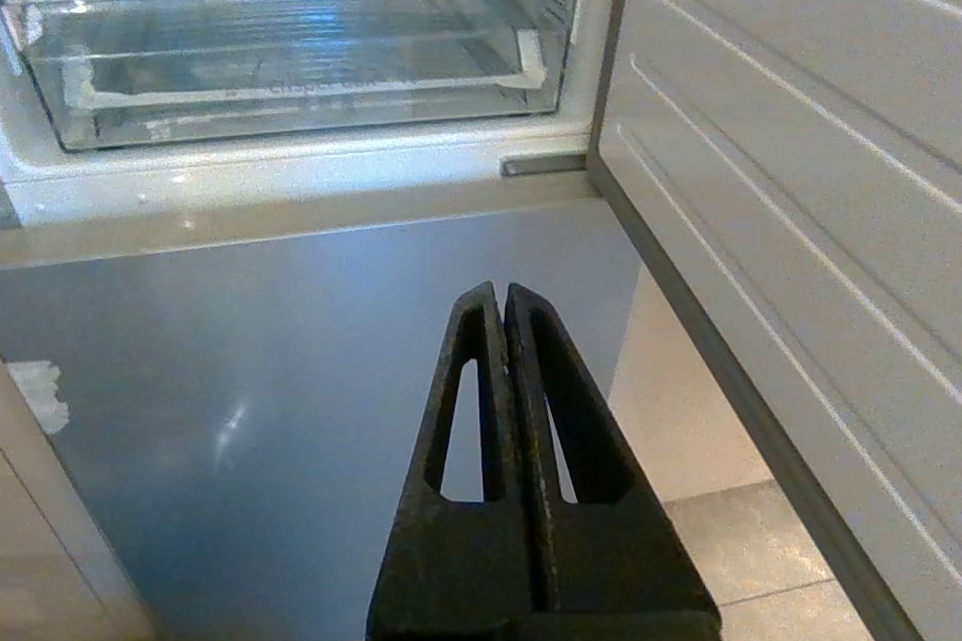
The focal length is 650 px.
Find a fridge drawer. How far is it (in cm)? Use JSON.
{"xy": [283, 60], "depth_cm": 53.6}
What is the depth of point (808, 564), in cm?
111.6
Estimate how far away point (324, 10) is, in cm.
52.4
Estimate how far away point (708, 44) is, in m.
0.364
